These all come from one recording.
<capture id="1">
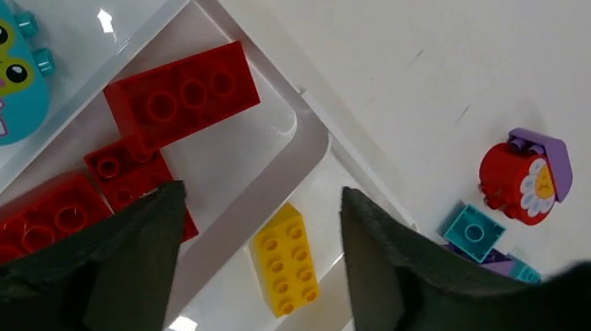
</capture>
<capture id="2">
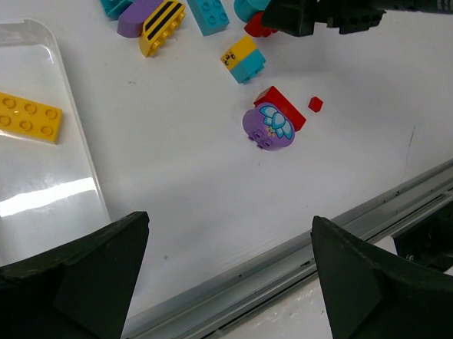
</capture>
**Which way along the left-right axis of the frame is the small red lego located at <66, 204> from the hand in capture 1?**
Left

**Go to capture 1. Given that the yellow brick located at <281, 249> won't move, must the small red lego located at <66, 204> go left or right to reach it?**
Right

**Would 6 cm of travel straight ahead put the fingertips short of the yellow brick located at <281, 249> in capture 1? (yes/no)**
No

